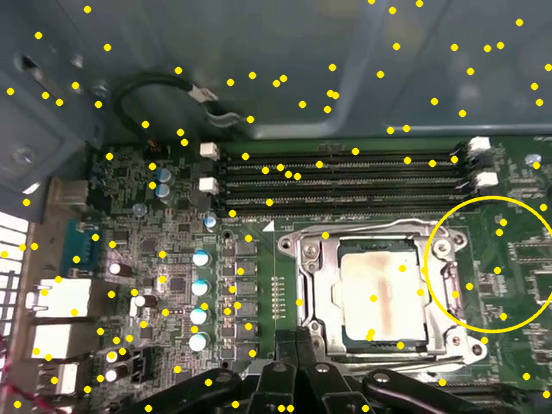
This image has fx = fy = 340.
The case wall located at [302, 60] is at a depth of 0.146 m.
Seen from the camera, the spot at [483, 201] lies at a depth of 0.177 m.
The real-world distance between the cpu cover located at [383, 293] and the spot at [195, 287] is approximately 0.094 m.
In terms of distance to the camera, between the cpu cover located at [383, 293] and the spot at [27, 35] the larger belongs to the cpu cover located at [383, 293].
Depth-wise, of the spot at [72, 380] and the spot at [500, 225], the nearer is the spot at [72, 380].
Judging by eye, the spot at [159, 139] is 0.198 m from the camera.
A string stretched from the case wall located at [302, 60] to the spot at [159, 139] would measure 0.097 m.
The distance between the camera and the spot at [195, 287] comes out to 0.171 m.
